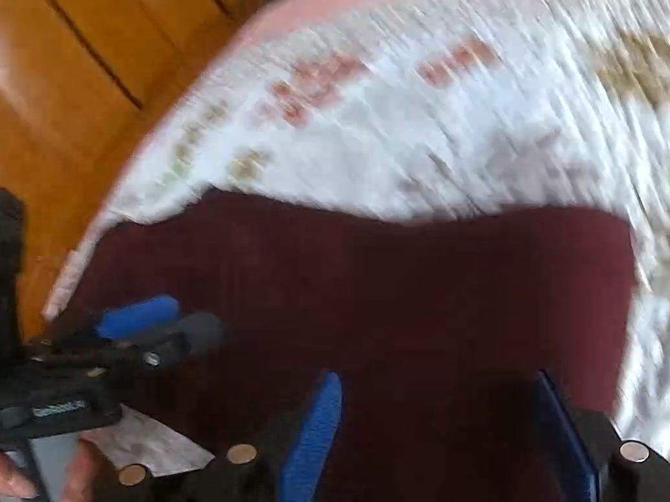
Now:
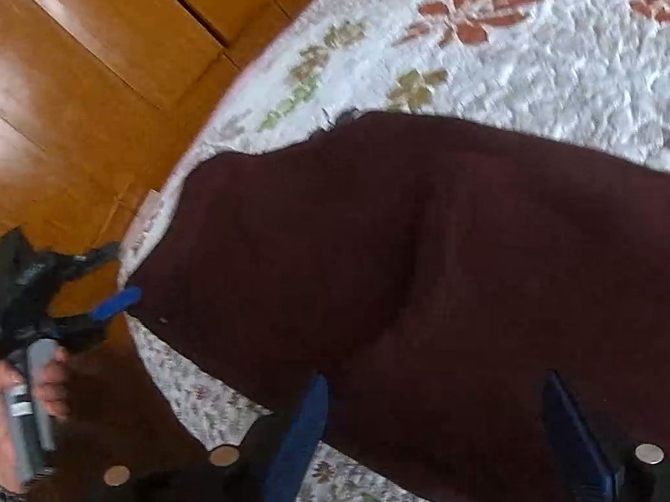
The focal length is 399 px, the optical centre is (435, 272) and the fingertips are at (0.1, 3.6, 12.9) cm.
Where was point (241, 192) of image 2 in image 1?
[128, 255]
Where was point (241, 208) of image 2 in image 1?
[127, 268]
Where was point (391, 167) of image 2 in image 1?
[215, 233]
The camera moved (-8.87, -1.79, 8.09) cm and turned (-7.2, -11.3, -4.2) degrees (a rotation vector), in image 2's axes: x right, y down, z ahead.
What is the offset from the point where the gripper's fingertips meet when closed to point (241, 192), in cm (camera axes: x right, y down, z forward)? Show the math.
Same point in image 1: (128, 255)
Lens distortion: too large to triangulate
Depth ≈ 29.8 cm
Right of the camera ≈ -16.0 cm
Down from the camera ≈ -6.6 cm
From the fingertips = (right, down, depth) − fingertips = (-16.0, -6.6, 29.8) − (0.1, 3.6, 12.9) = (-16.1, -10.2, 16.9) cm
Would closing now pinch that exact spot? no
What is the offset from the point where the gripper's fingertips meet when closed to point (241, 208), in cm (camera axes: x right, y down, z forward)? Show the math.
Same point in image 1: (127, 268)
Lens distortion: too large to triangulate
Depth ≈ 28.7 cm
Right of the camera ≈ -15.4 cm
Down from the camera ≈ -5.1 cm
From the fingertips = (right, down, depth) − fingertips = (-15.4, -5.1, 28.7) − (0.1, 3.6, 12.9) = (-15.5, -8.7, 15.8) cm
Would closing now pinch that exact spot? no
